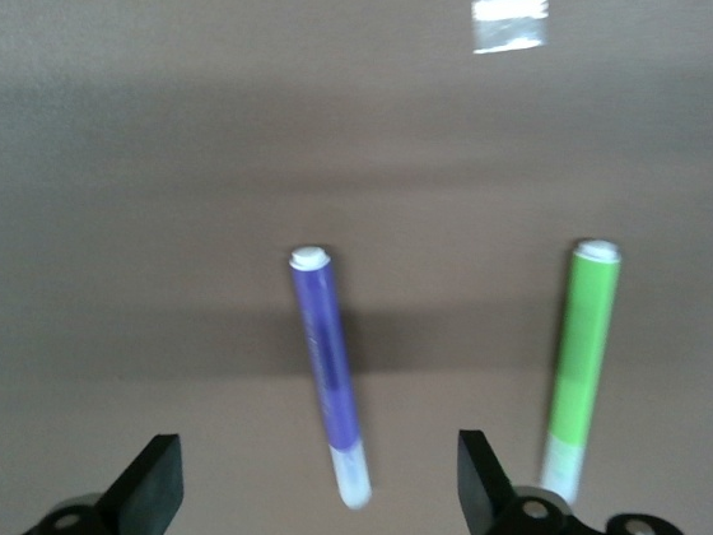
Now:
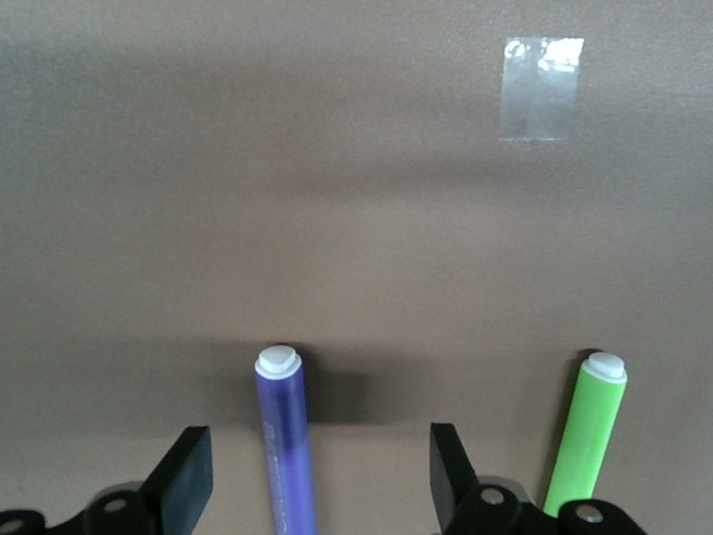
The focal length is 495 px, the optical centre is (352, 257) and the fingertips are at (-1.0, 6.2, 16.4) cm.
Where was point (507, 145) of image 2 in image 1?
[487, 57]
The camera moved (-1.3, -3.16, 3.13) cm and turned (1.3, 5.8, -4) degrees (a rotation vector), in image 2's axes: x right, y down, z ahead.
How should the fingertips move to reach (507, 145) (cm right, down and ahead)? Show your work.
Same point in image 1: (487, 57)
Lens distortion: small
Without the rotation = (487, 57) rotated by (-1.3, -5.8, 4) degrees = (446, 82)
Parallax in y = 82 - 145 = -63 px
Pixels from centre = 82 - 257 = -175 px
Depth = (focal length * move down - pixels from centre * move ahead) / parallax = (495 * (-3.16) - (-175) * 3.13) / (-63) = (-1564.2 - (-547.75)) / (-63) = -1016.45 / (-63) = 16.1 cm
Right of the camera = (x - centre x) * depth / focal length = (507 - 352) * 16.1 / 495 = 5.0 cm
Down from the camera = (y - centre y) * depth / focal length = (145 - 257) * 16.1 / 495 = -3.6 cm
Offset = (right, down, depth) - fingertips = (5.0, -3.6, 16.1) - (-1.0, 6.2, 16.4) = (6.0, -9.8, -0.3) cm
Would closing now pinch that exact spot? no
